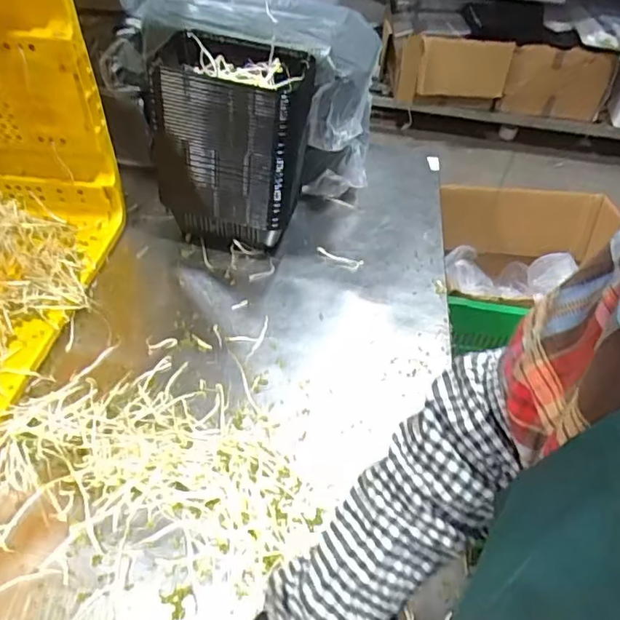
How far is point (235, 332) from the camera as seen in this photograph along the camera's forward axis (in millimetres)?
751

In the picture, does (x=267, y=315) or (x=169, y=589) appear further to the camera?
(x=267, y=315)

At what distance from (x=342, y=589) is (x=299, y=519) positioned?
215 mm

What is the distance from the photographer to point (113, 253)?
0.833 meters

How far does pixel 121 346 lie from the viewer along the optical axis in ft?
2.374

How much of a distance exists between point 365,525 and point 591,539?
185mm

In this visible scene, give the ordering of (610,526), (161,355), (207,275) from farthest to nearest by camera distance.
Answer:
(207,275) → (161,355) → (610,526)

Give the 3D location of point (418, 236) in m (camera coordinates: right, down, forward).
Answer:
(0.178, -0.120, 0.958)

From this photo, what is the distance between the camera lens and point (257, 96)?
0.675 meters

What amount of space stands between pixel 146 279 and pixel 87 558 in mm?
392

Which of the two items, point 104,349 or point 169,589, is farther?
point 104,349

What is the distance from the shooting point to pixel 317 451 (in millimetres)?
645

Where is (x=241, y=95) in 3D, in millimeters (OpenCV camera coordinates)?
(-79, -249, 677)

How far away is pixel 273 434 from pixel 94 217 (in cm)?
43.2

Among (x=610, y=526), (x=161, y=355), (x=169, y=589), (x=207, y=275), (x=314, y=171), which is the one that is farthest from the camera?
(x=314, y=171)

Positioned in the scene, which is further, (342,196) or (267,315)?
(342,196)

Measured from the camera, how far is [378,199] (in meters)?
0.993

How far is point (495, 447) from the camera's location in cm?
35.6

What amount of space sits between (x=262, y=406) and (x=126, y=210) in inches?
15.81

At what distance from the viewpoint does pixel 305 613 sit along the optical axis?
37.4cm

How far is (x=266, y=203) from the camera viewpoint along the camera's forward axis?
783 millimetres

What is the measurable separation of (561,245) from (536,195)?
0.648 ft

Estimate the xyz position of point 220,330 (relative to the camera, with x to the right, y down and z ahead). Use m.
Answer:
(-0.115, 0.026, 0.754)
